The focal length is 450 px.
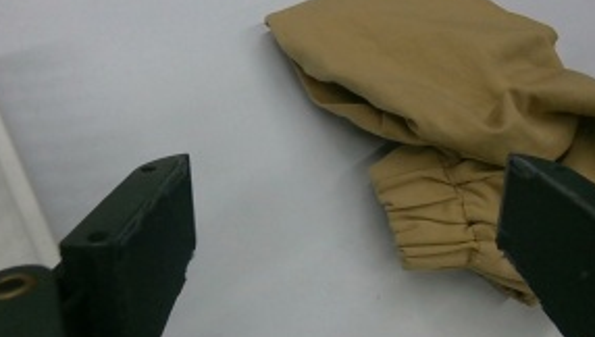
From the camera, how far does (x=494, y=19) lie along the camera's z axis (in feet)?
0.99

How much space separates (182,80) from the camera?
280 millimetres

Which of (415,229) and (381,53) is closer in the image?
(415,229)

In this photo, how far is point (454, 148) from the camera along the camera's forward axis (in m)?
0.21

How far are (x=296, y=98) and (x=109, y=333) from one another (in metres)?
0.23

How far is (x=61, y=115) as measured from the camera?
253 mm

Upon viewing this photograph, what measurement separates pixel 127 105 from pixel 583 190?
24.2 cm

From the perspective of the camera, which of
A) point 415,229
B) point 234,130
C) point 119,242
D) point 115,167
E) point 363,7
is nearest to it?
point 119,242

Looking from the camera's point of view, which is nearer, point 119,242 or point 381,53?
point 119,242

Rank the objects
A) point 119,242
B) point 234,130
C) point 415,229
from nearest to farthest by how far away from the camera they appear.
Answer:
point 119,242 < point 415,229 < point 234,130

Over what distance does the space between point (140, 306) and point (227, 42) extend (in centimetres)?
25.6

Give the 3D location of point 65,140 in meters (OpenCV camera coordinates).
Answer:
(-0.125, -0.015, 0.245)

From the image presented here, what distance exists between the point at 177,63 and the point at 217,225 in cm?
11.4

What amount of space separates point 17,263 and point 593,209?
0.23 meters

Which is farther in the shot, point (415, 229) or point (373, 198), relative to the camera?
point (373, 198)

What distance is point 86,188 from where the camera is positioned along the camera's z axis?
0.23m

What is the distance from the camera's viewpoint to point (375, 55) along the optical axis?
0.877 ft

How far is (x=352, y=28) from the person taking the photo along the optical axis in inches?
11.00

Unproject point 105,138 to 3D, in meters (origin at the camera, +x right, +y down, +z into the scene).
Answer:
(-0.106, -0.017, 0.250)

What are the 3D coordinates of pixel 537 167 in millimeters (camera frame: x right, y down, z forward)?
(48, 0, 88)

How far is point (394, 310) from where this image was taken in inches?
9.00

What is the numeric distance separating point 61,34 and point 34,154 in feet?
0.29

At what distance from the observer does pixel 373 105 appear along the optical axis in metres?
0.23
